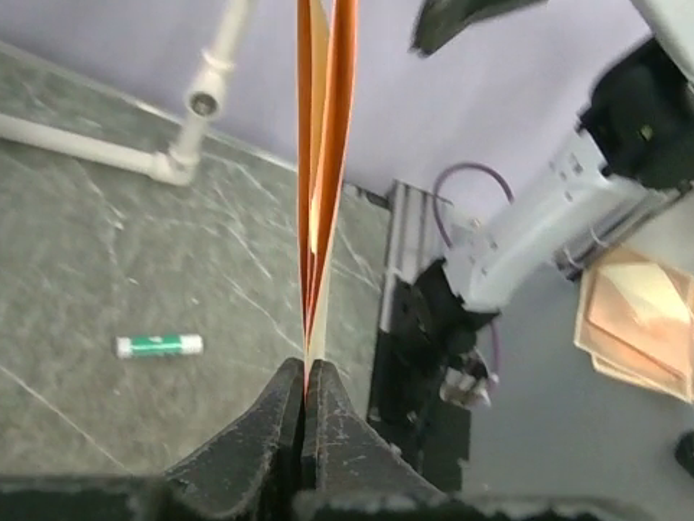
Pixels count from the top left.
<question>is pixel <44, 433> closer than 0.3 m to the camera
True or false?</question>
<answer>false</answer>
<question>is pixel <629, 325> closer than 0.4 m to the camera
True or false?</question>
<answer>false</answer>
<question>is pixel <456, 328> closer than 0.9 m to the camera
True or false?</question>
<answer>true</answer>
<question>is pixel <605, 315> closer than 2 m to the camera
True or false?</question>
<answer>true</answer>
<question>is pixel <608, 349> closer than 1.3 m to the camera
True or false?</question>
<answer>true</answer>
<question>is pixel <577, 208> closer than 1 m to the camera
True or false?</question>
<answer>true</answer>
